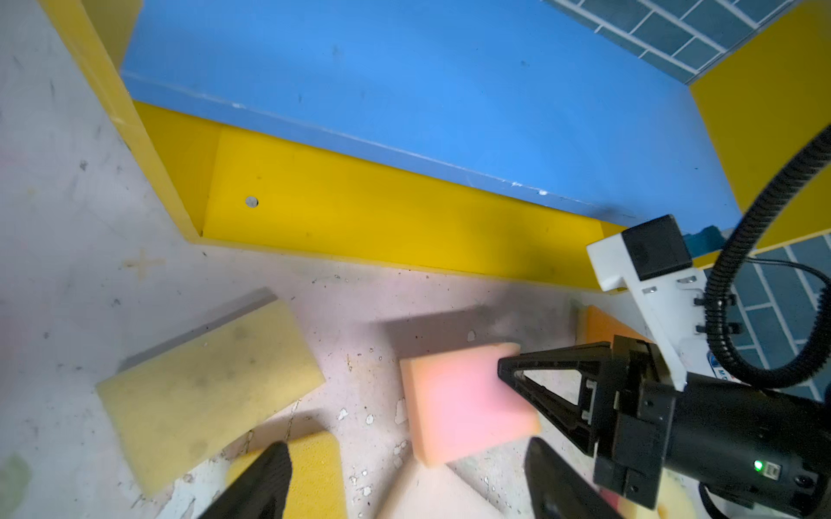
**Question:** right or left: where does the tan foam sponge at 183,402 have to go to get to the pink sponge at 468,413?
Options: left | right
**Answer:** right

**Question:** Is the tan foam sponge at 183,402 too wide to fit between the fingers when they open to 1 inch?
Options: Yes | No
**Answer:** Yes

